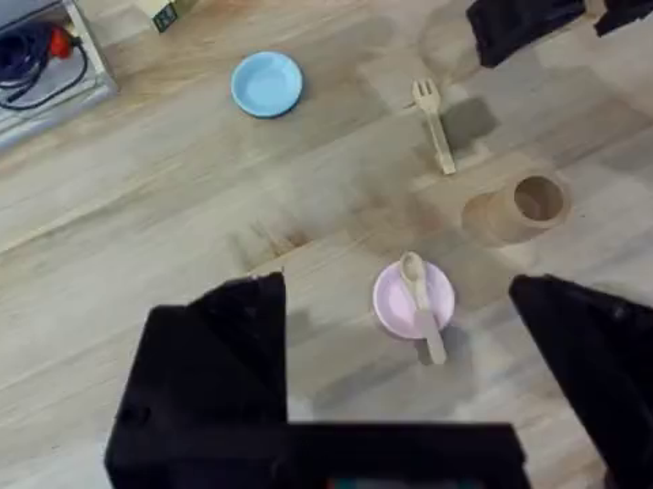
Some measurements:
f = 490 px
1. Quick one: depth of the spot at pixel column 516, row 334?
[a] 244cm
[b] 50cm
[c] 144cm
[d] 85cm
b
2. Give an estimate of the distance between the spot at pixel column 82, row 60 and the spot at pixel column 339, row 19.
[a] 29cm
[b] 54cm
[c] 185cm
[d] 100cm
a
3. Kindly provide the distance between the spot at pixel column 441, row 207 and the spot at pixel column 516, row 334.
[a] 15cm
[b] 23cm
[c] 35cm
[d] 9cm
a
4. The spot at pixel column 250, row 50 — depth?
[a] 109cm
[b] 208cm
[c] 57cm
c
